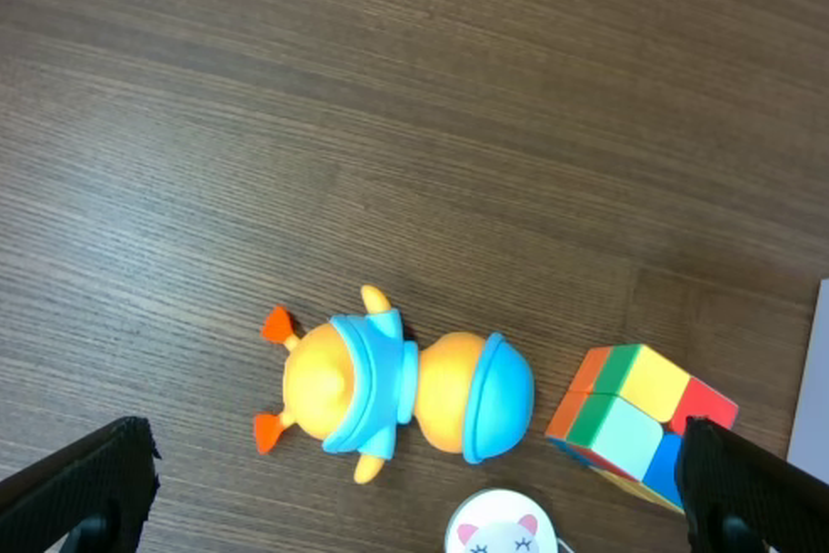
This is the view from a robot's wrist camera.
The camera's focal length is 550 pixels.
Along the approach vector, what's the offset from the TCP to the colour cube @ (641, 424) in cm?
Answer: 9.5 centimetres
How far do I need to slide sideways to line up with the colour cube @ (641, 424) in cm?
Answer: right: 9.0 centimetres
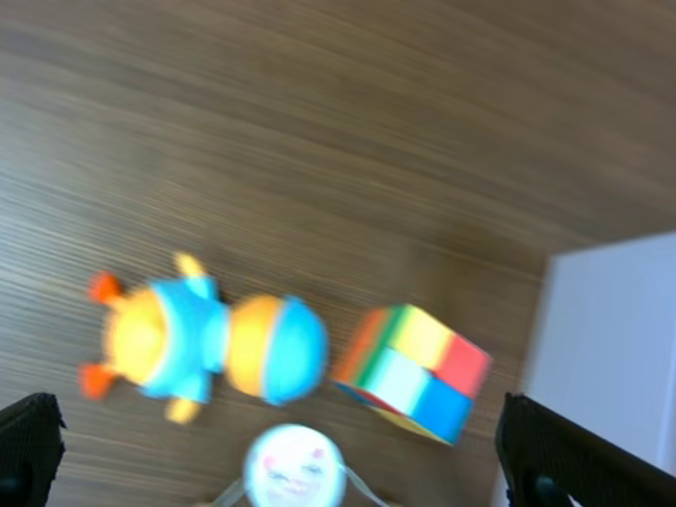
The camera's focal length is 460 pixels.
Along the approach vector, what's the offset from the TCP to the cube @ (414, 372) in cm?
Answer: 10.5 centimetres
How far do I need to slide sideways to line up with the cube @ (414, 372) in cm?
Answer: right: 6.6 centimetres
